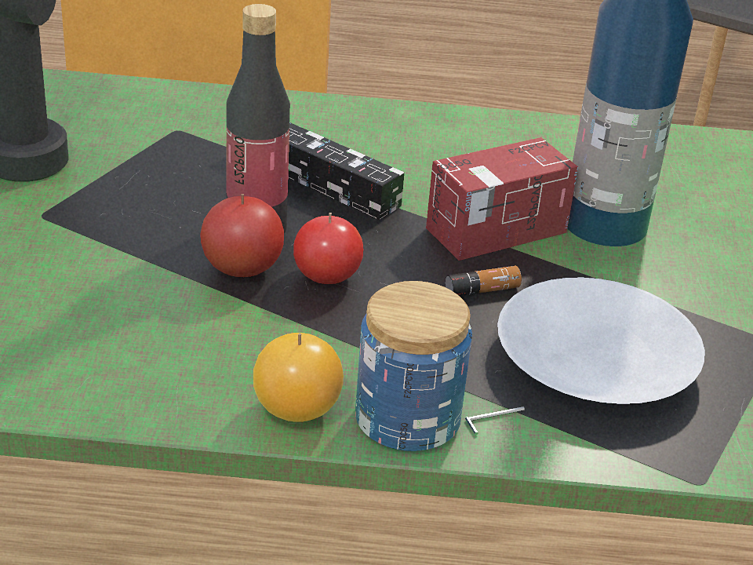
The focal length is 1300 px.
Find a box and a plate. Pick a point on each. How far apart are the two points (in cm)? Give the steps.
Box: at (343, 173), depth ≈ 132.6 cm
Plate: at (601, 340), depth ≈ 117.3 cm
Difference in the image plane ≈ 28.8 cm
Depth difference = 132.6 - 117.3 = 15.3 cm
Straight-line distance = √(difference in the image plane² + depth difference²) = √(28.8² + 15.3²) = 32.6 cm
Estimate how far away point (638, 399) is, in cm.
108.2
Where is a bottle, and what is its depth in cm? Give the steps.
Pixel: (259, 118)
Edges: (226, 118), (289, 118)
Apparent size = 289 - 226 = 63 px
Real size ≈ 5.8 cm
Distance from the camera = focal length × real size / apparent size = 1300 × 5.8 / 63 = 119.7 cm
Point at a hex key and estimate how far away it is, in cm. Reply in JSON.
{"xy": [490, 415], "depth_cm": 108.1}
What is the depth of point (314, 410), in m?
1.03
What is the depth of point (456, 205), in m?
1.25
